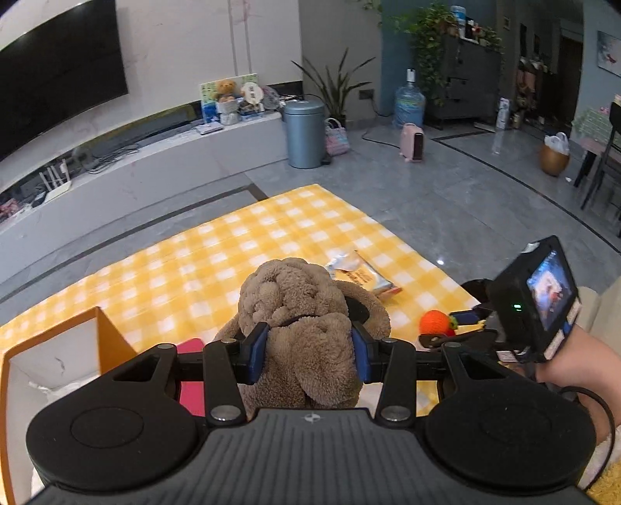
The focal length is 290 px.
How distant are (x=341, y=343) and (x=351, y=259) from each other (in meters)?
0.314

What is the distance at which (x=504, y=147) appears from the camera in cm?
218.9

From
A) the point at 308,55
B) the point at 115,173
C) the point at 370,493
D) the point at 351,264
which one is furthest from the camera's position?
the point at 308,55

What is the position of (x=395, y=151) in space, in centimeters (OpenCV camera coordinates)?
(60.7, -80.2, 194.7)

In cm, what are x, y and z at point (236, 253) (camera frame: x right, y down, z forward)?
(-13.9, -1.6, 52.2)

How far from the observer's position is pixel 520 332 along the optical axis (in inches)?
6.42

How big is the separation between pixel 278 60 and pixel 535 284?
6.853 ft

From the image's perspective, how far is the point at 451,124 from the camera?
8.777ft

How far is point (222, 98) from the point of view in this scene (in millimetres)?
1544

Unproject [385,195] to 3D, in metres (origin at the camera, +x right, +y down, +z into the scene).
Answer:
(0.386, -0.350, 1.469)

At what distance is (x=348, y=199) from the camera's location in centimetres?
144.7

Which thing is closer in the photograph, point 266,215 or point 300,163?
point 266,215

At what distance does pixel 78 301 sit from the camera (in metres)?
0.439

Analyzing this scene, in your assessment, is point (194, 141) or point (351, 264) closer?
point (351, 264)

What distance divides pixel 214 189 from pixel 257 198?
32.9cm

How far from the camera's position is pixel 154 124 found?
4.928 ft

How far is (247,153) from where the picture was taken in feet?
5.574

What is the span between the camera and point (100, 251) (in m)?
1.257

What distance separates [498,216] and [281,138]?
1.383 m

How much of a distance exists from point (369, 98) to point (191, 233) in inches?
89.52

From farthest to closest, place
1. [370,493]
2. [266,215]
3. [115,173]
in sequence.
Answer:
[115,173]
[266,215]
[370,493]

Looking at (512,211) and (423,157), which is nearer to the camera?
(512,211)

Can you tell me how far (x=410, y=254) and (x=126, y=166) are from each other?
5.148 feet
